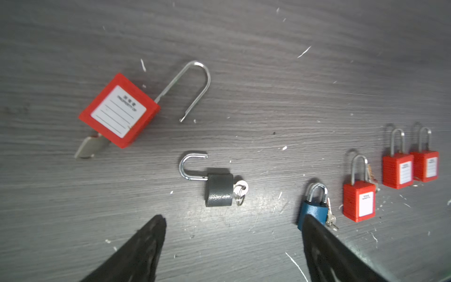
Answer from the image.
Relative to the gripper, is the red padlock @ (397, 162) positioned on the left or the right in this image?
right

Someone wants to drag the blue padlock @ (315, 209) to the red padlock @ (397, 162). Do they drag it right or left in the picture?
right

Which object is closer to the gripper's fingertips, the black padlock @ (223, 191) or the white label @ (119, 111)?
the black padlock

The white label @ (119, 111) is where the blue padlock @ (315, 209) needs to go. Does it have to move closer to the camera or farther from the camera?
closer

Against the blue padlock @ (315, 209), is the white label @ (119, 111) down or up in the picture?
up

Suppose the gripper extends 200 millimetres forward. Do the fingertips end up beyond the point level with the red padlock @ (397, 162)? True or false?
true

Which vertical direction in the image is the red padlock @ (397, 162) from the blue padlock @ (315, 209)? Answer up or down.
up

